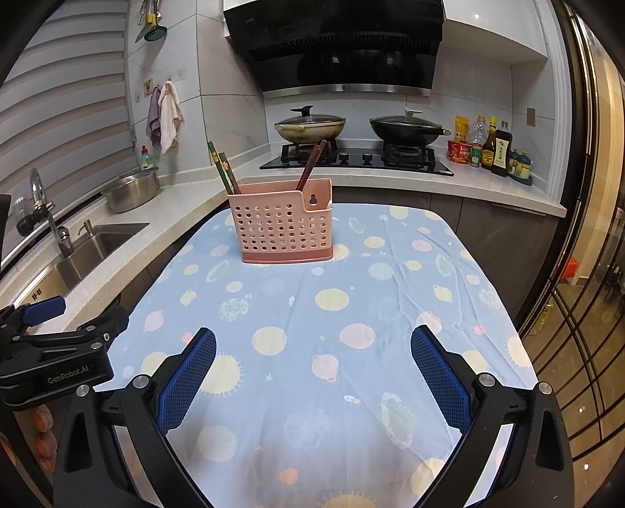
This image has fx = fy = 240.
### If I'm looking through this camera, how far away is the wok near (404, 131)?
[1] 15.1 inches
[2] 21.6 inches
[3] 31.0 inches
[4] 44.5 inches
[3] 31.0 inches

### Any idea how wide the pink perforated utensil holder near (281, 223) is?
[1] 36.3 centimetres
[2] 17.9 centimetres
[2] 17.9 centimetres

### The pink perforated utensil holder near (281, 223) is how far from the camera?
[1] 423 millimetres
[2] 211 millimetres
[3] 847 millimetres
[1] 423 millimetres

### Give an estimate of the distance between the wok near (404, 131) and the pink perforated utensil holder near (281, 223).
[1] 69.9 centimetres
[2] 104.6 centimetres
[1] 69.9 centimetres

